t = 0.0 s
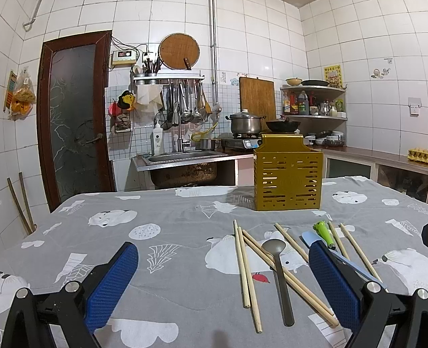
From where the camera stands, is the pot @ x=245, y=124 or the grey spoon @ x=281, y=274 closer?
The grey spoon.
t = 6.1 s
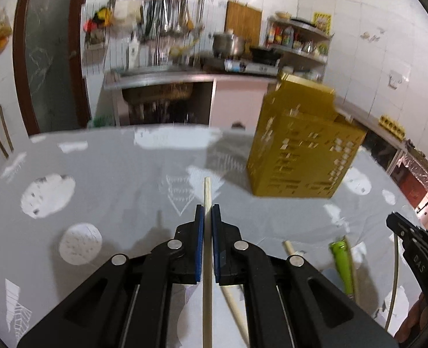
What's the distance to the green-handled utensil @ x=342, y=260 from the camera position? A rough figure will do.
Approx. 7 inches.
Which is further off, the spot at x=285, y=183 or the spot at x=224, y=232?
The spot at x=285, y=183.
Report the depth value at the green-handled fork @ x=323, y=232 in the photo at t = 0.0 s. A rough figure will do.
Approx. 12 inches.
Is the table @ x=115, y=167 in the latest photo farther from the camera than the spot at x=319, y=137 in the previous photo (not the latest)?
No.
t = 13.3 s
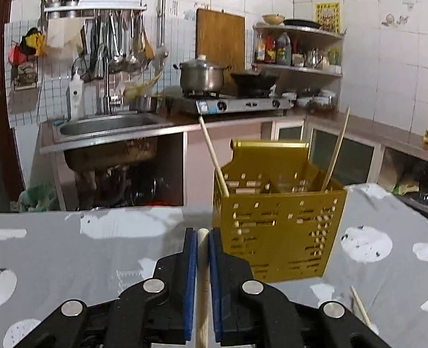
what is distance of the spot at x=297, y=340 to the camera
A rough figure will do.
Approx. 2 inches.
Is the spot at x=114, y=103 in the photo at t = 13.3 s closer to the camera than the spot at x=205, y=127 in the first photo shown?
Yes.
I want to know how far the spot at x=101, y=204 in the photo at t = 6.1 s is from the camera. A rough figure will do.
Approx. 8 inches.
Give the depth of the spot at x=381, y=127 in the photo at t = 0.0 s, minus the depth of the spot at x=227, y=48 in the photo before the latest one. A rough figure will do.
19 inches.
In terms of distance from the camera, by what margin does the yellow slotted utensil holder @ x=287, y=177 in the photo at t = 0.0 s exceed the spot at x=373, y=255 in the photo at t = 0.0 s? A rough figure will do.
Approx. 8 inches.
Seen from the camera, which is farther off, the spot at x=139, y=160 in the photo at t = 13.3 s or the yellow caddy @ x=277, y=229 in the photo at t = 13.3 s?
The spot at x=139, y=160 in the photo at t = 13.3 s.
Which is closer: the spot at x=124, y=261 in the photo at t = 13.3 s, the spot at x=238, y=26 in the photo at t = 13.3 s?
The spot at x=124, y=261 in the photo at t = 13.3 s.
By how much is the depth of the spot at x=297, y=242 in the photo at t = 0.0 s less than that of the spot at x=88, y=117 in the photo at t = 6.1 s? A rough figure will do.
33 inches.
